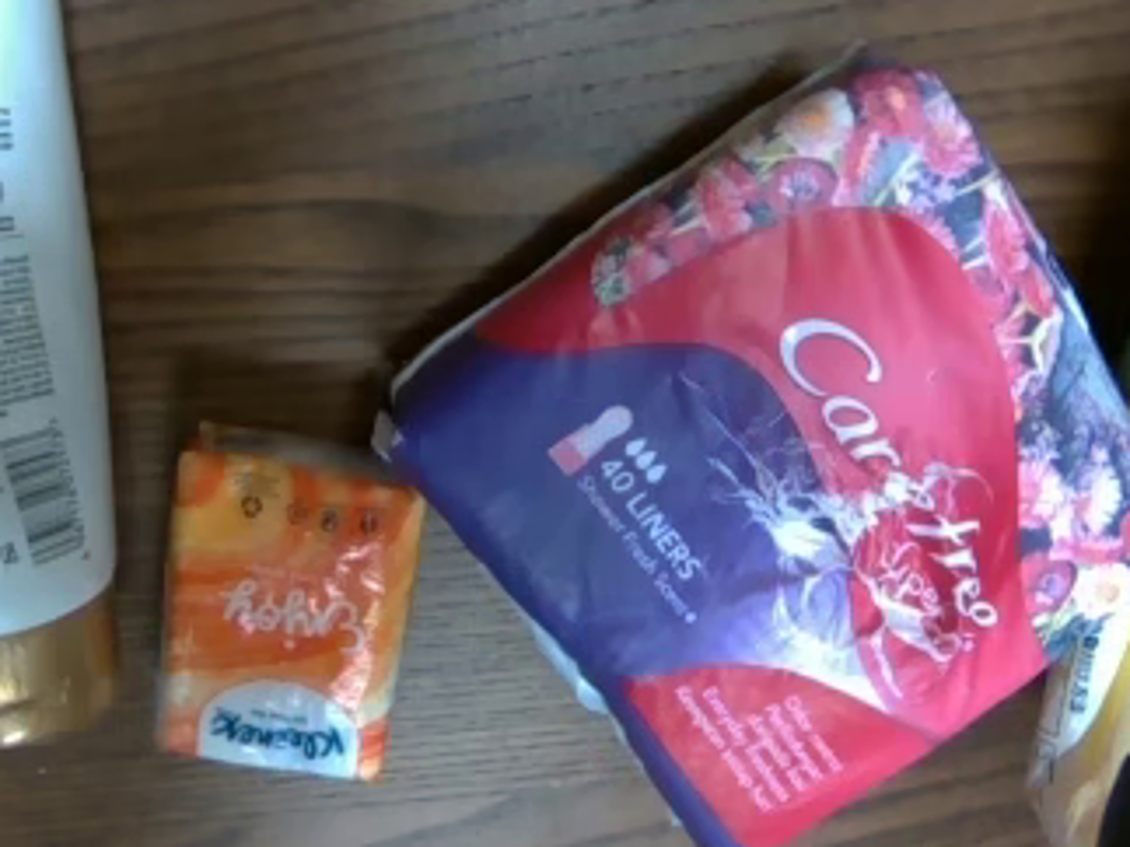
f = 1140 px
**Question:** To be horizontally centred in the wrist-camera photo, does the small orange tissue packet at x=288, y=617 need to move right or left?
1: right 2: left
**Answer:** 1

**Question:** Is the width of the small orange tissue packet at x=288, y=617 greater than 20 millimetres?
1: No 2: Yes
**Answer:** 2

